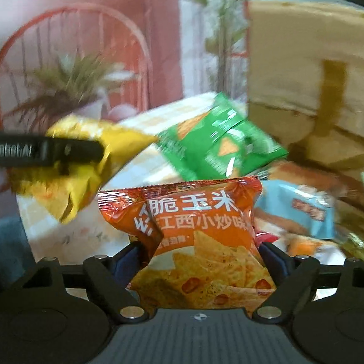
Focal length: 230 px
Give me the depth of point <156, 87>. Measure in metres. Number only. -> 0.607
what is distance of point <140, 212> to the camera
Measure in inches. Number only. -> 4.6
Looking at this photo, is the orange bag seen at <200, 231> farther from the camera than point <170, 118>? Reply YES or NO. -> NO
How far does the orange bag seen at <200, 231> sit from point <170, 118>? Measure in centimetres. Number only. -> 43.6
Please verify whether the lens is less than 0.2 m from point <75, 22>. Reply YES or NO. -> NO
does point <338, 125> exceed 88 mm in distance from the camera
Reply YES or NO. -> YES
